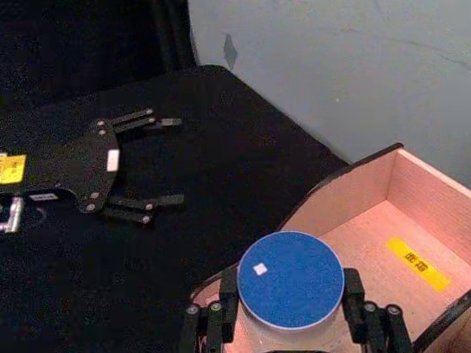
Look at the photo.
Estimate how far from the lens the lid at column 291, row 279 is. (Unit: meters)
The z-distance from the camera to the lid at column 291, row 279 is 0.148 meters.
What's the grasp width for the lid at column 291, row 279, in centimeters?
The width across the lid at column 291, row 279 works out to 4.7 centimeters.
